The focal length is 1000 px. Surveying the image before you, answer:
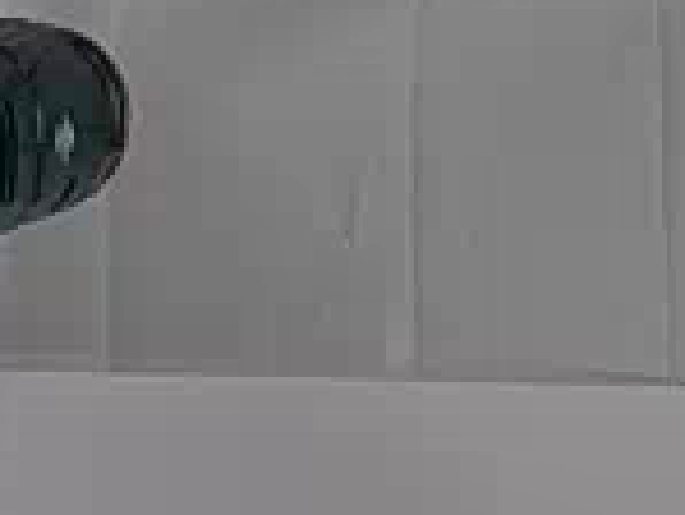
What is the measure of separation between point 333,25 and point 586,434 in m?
0.668

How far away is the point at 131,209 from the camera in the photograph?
919 mm

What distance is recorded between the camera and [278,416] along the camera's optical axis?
35.6 centimetres

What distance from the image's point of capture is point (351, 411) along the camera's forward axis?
36.0 cm

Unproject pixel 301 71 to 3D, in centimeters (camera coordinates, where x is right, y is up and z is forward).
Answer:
(-4.3, 17.6, 96.0)

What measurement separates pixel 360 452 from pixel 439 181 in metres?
0.632

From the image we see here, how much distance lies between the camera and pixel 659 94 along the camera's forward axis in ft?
3.323

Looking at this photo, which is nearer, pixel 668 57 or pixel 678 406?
pixel 678 406

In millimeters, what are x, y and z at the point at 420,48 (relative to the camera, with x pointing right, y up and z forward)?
(67, 197, 981)

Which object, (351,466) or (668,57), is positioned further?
(668,57)

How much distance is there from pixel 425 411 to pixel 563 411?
4.7 cm

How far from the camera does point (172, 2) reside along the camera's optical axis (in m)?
0.946

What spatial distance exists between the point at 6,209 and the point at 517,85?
2.755 ft

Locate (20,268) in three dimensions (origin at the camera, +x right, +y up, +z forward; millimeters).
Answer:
(-301, -11, 895)

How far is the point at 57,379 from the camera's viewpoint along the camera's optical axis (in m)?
0.346

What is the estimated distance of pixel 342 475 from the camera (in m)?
0.357

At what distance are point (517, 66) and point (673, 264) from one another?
230 millimetres

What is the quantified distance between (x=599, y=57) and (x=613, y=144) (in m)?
0.084

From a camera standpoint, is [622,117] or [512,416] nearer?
[512,416]

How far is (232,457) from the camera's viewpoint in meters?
0.352

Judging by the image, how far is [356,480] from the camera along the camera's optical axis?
0.358m
